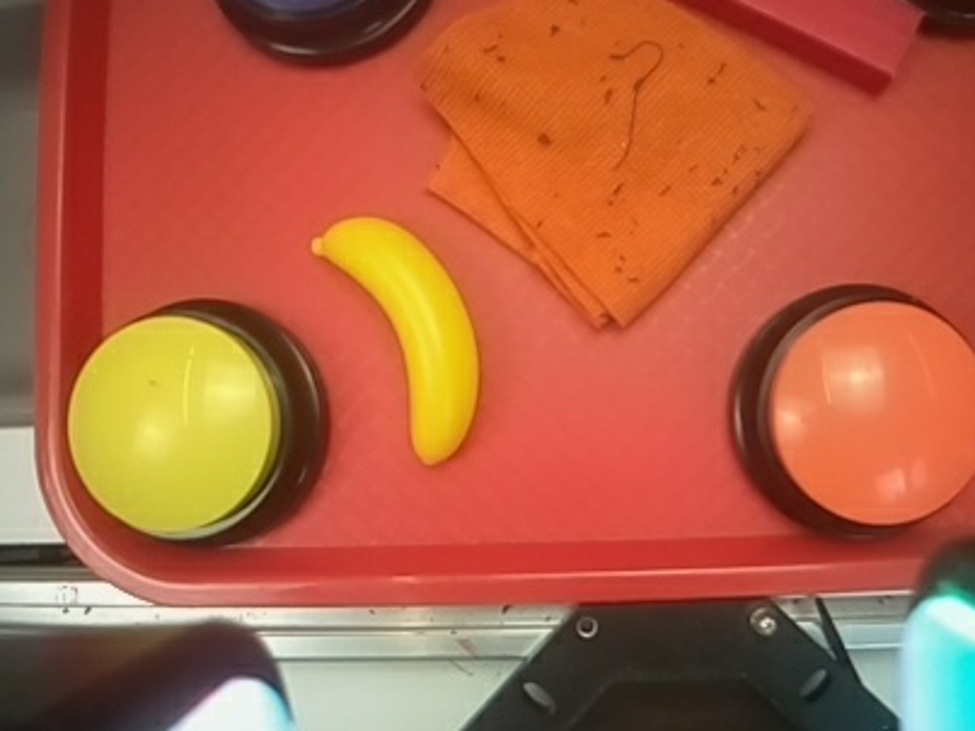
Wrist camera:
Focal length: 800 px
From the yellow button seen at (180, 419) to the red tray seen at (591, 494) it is 136 mm.
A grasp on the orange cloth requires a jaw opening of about 109 mm.
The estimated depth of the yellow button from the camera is 245 mm.
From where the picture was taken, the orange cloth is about 267 mm away.
